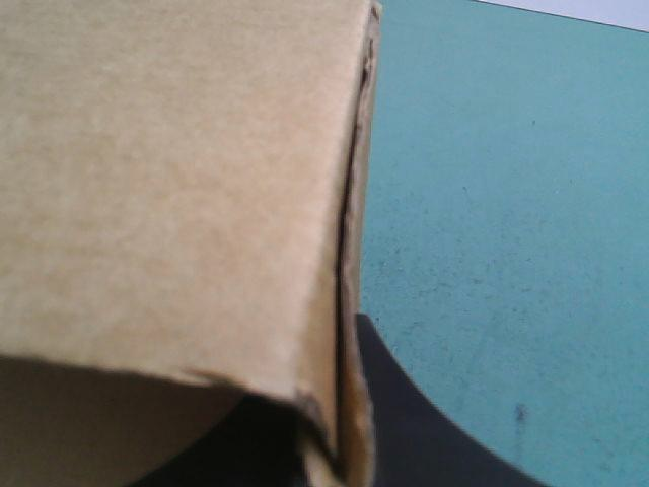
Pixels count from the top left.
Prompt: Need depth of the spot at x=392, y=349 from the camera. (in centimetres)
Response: It's about 28.2 cm away.

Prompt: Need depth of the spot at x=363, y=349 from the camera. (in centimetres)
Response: It's about 10.0 cm away.

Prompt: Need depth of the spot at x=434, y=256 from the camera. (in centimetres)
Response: It's about 31.6 cm away.

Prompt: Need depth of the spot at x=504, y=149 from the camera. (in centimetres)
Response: It's about 36.6 cm away.

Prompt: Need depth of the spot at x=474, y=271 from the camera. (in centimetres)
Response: It's about 31.2 cm away.

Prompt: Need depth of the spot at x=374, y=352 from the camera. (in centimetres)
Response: It's about 9.9 cm away.

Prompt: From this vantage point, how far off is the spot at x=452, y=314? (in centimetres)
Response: It's about 29.6 cm away.

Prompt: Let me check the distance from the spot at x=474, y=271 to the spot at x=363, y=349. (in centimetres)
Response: 22.8 cm or so.

